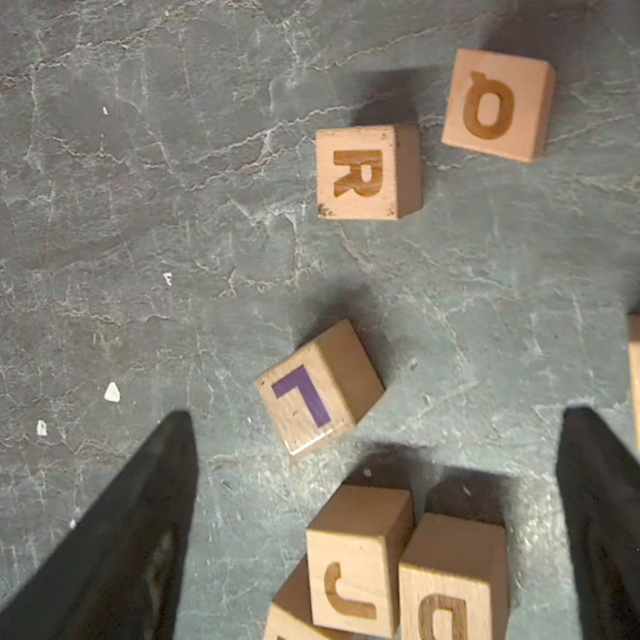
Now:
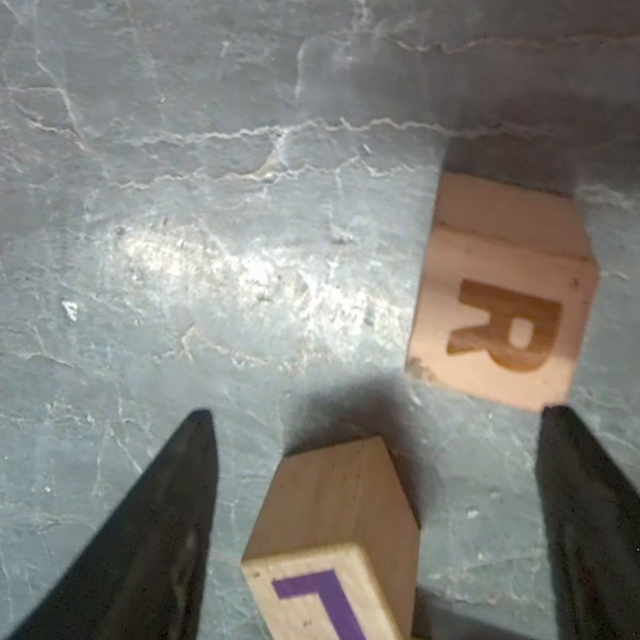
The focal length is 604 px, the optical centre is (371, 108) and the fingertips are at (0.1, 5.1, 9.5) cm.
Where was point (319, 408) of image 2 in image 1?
[309, 309]
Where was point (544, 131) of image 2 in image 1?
[395, 92]
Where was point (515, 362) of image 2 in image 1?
[367, 191]
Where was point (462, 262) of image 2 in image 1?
[331, 142]
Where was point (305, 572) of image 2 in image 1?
[288, 371]
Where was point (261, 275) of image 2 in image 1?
[267, 223]
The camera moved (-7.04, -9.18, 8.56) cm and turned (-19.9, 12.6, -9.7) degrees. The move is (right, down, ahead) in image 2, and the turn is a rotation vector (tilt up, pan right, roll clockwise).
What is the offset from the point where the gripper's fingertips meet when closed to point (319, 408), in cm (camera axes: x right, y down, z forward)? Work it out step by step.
Same point in image 1: (309, 309)
Lens distortion: small
Corrected for the turn = (309, 309) rotated by (19.9, -12.6, 9.7) degrees = (159, 72)
Parallax in y = 72 − 408 = -336 px
Pixels from centre = 72 − 108 = -36 px
Depth = (focal length × move down − pixels from centre × move ahead) / parallax = (604 × (-9.18) − (-36) × 8.56) / (-336) = (-5544.72 − (-308.16)) / (-336) = -5236.56 / (-336) = 15.6 cm
Right of the camera ≈ -1.4 cm
Down from the camera ≈ 7.2 cm
From the fingertips = (right, down, depth) − fingertips = (-1.4, 7.2, 15.6) − (0.1, 5.1, 9.5) = (-1.5, 2.1, 6.1) cm
Between the fingers? no
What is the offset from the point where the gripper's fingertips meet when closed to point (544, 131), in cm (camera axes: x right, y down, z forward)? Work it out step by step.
Same point in image 1: (395, 92)
Lens distortion: small
Corrected for the turn = (395, 92) rotated by (19.9, -12.6, 9.7) degrees = (279, -138)
Parallax in y = -138 − 131 = -269 px
Pixels from centre = -138 − 108 = -246 px
Depth = (focal length × move down − pixels from centre × move ahead) / parallax = (604 × (-9.18) − (-246) × 8.56) / (-269) = (-5544.72 − (-2105.76)) / (-269) = -3438.96 / (-269) = 12.8 cm
Right of the camera = (x − centre x) × depth / focal length = (544 − 371) × 12.8 / 604 = 3.7 cm
Down from the camera = (y − centre y) × depth / focal length = (131 − 108) × 12.8 / 604 = 0.5 cm
From the fingertips = (right, down, depth) − fingertips = (3.7, 0.5, 12.8) − (0.1, 5.1, 9.5) = (3.6, -4.6, 3.3) cm
Between the fingers? no
